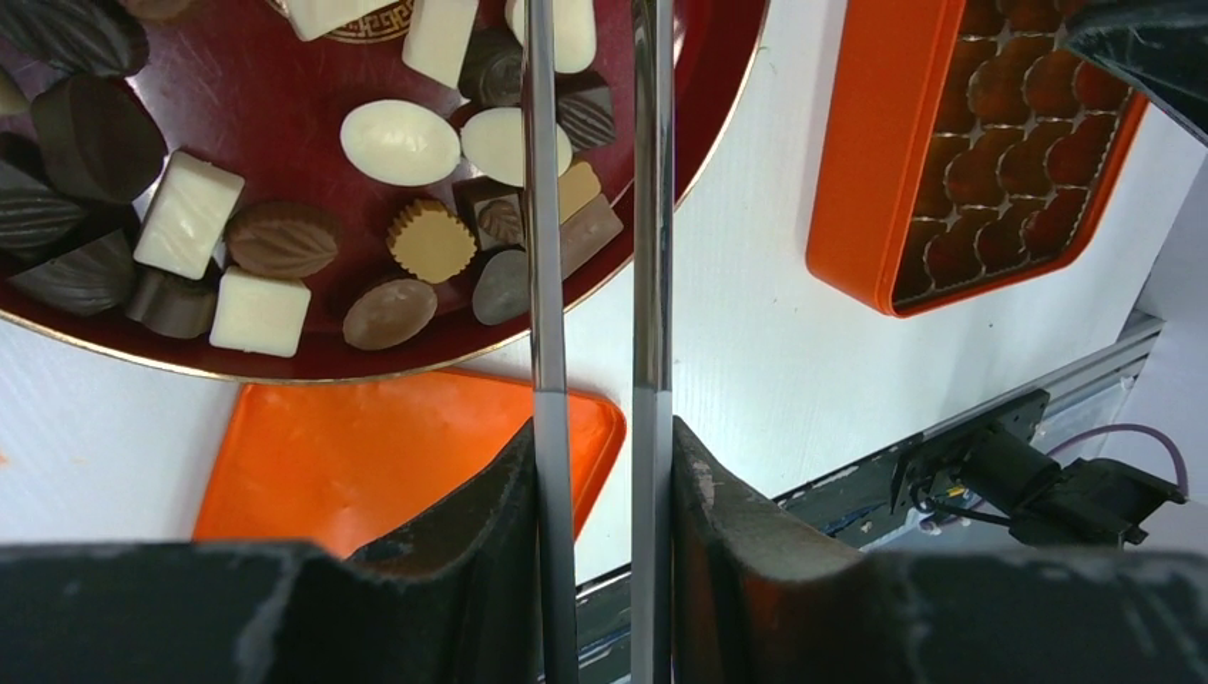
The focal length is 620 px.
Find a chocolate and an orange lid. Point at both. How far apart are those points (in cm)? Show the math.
Chocolate: pixel (99, 131), depth ≈ 16.2 cm
Orange lid: pixel (345, 455), depth ≈ 26.9 cm
Gap in the image plane ≈ 10.7 cm
Depth gap = 26.9 - 16.2 = 10.7 cm
Total distance = √(gap in the image plane² + depth gap²) = √(10.7² + 10.7²) = 15.1 cm
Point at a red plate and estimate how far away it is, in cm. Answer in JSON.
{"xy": [250, 93], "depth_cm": 19.4}
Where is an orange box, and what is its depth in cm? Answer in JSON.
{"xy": [983, 127], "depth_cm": 32.6}
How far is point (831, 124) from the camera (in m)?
0.314
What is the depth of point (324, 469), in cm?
26.8
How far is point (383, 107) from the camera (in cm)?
19.9
